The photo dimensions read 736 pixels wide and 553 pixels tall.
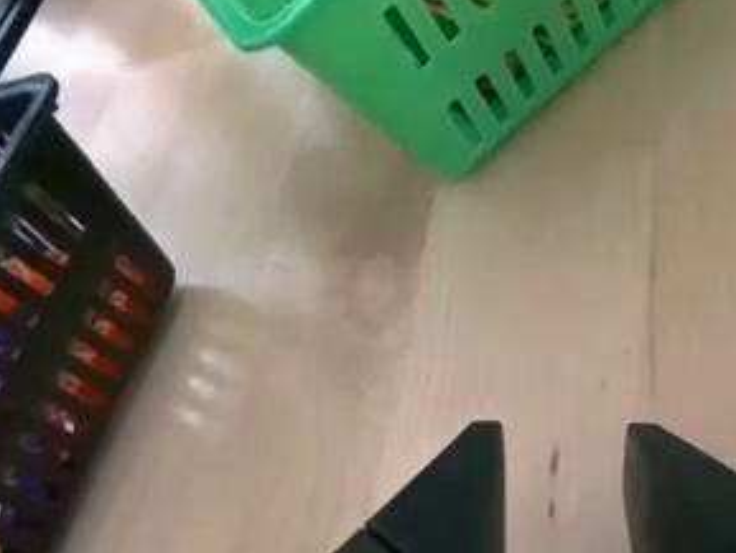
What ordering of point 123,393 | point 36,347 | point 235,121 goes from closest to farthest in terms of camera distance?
point 36,347, point 123,393, point 235,121

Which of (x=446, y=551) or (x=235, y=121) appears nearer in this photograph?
(x=446, y=551)

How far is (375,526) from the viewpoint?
7.4 cm

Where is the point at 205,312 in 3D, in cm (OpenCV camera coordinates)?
(-3.6, 0.8, 19.5)

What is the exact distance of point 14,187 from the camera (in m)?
0.17

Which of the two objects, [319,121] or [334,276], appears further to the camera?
[319,121]

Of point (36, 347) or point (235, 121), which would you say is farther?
point (235, 121)

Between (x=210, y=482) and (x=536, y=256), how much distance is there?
0.251 feet

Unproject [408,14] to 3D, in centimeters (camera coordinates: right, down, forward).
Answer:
(0.7, -4.2, 13.7)

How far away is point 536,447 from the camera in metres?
0.12

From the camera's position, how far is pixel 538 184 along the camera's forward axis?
0.502 ft

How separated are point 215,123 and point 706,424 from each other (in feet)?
0.55

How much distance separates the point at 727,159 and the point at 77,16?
0.929 feet

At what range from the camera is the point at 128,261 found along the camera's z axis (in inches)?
7.51

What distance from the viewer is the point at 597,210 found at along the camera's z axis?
142 millimetres

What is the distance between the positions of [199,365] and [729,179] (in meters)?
0.12

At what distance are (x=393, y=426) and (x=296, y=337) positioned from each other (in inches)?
1.41

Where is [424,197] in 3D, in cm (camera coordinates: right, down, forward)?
(1.2, -1.6, 17.1)

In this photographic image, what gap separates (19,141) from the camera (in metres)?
0.17

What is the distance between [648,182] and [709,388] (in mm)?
41

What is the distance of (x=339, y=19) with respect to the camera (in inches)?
5.26

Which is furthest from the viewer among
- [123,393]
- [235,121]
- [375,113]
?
[235,121]

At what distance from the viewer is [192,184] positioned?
229 millimetres
